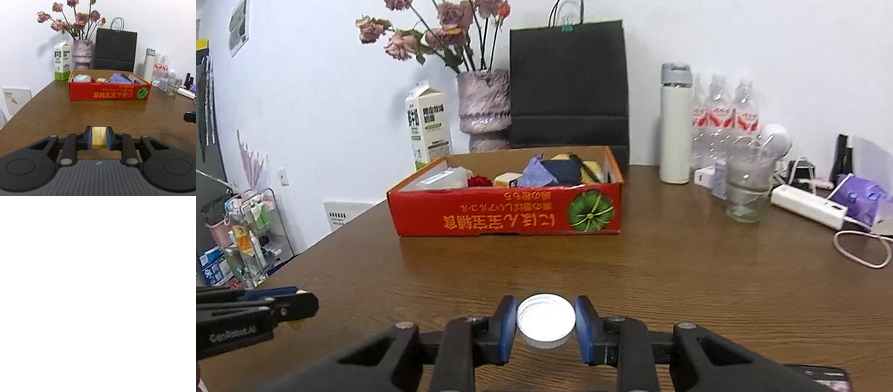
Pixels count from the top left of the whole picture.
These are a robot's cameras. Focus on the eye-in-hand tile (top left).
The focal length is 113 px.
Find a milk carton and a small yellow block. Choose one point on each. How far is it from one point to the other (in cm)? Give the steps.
Milk carton: pixel (61, 60), depth ≈ 56.7 cm
Small yellow block: pixel (99, 137), depth ≈ 13.1 cm
Difference across the image ≈ 33.4 cm
Depth difference = 56.7 − 13.1 = 43.6 cm
Distance = √(difference across the image² + depth difference²) = √(33.4² + 43.6²) = 54.9 cm
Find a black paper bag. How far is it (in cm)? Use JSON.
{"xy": [115, 51], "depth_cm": 63.5}
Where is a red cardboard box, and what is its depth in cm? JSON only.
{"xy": [109, 92], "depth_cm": 40.8}
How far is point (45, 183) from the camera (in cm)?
3.8
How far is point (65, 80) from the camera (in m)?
0.634
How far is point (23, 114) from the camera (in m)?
0.300
